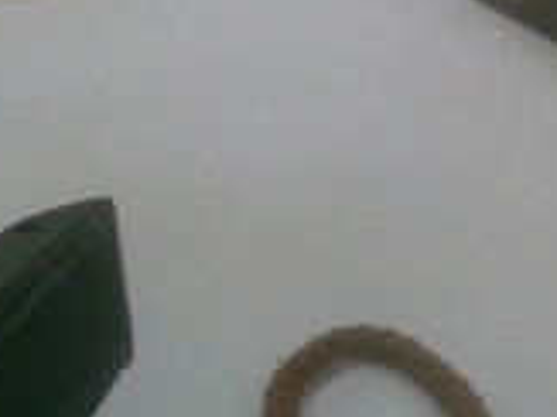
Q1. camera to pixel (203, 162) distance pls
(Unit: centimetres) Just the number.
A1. 26.8

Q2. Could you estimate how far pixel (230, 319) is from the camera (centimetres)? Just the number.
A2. 20.6

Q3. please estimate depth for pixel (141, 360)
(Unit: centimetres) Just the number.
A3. 19.5

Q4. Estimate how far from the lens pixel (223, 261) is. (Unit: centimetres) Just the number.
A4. 22.5

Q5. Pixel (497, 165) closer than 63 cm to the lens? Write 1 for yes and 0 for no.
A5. 1

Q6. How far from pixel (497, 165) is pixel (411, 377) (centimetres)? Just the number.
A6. 11.1

